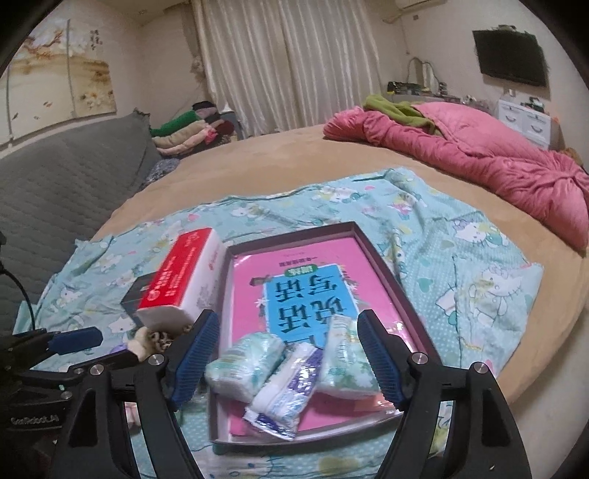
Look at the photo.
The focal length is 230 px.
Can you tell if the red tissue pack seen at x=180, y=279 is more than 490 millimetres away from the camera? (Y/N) N
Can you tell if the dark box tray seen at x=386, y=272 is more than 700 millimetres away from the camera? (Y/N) N
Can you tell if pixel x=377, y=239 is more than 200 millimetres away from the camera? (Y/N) Y
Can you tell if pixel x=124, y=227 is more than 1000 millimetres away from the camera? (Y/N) N
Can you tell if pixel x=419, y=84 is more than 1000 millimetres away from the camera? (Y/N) Y
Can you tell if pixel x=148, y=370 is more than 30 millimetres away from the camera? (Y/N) Y
